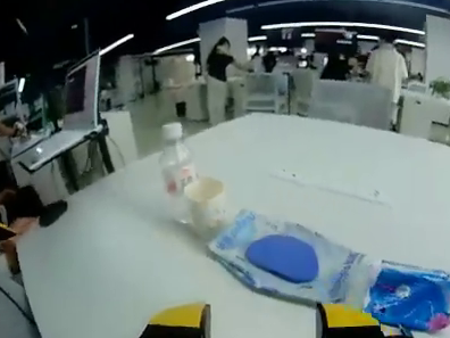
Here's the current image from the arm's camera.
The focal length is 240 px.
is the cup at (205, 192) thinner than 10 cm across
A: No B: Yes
B
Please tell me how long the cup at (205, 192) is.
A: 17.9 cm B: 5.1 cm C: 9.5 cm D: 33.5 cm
C
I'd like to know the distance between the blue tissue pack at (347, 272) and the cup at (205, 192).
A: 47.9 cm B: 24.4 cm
B
